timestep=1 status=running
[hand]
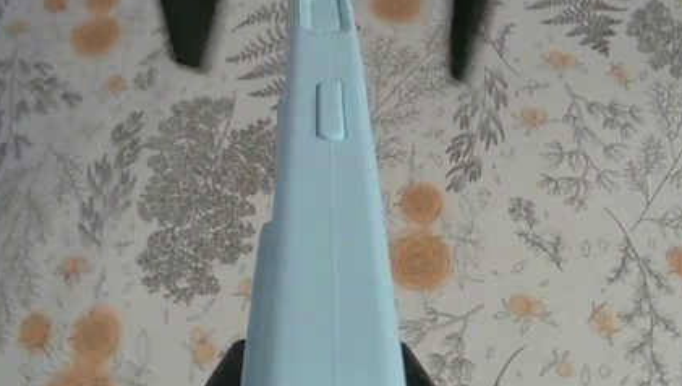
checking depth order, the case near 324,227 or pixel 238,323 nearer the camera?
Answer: the case near 324,227
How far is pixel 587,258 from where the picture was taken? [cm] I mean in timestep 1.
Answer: 45 centimeters
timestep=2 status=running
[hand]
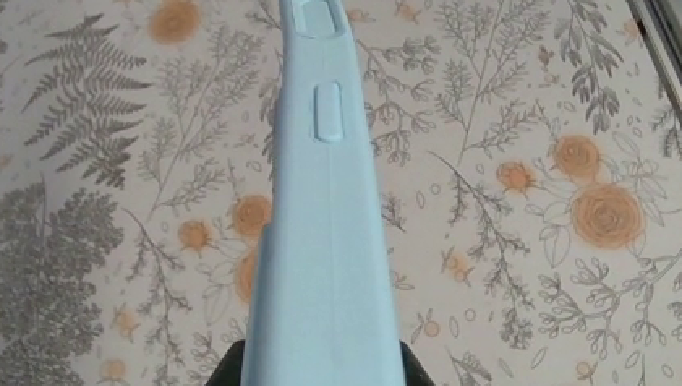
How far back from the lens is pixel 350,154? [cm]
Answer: 9 centimeters
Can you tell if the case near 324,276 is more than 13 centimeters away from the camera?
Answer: no
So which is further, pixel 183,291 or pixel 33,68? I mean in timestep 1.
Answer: pixel 33,68
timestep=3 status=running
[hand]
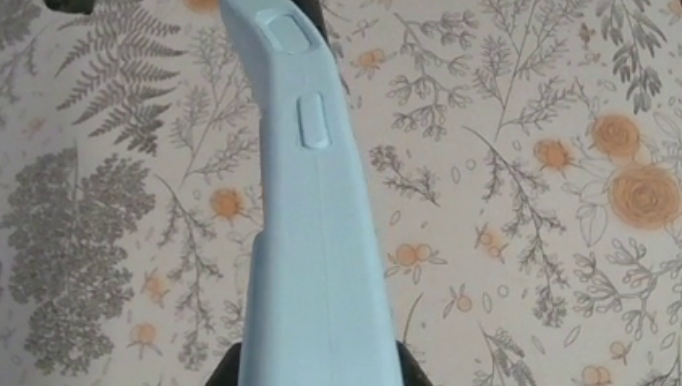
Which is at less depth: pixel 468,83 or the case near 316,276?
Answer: the case near 316,276
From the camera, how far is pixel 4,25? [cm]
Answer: 53 centimeters
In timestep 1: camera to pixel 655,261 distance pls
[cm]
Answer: 45 centimeters
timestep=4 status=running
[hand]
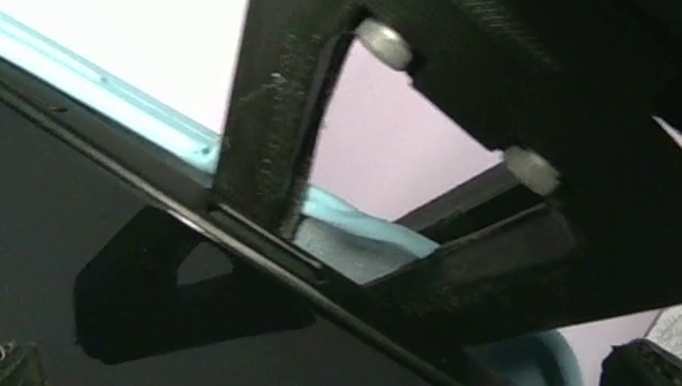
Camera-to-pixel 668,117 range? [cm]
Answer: 7 centimeters
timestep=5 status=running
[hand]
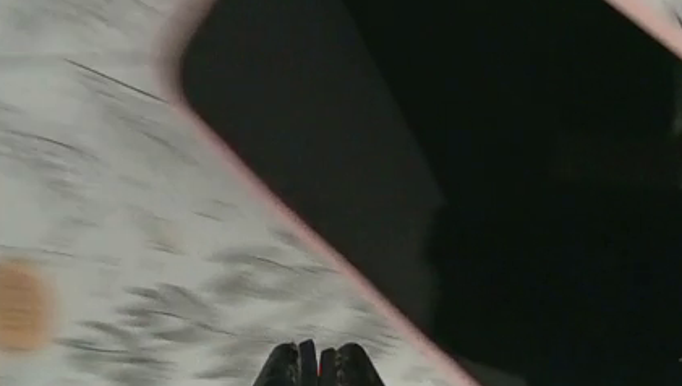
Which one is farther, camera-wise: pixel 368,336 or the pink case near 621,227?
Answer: pixel 368,336
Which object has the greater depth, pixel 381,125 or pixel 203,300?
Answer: pixel 203,300
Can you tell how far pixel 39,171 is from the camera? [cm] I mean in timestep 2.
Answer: 48 centimeters
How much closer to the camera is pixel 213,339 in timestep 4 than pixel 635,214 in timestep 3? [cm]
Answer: 31 centimeters
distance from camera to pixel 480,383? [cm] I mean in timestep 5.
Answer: 15 centimeters
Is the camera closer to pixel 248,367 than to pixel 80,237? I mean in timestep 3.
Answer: yes
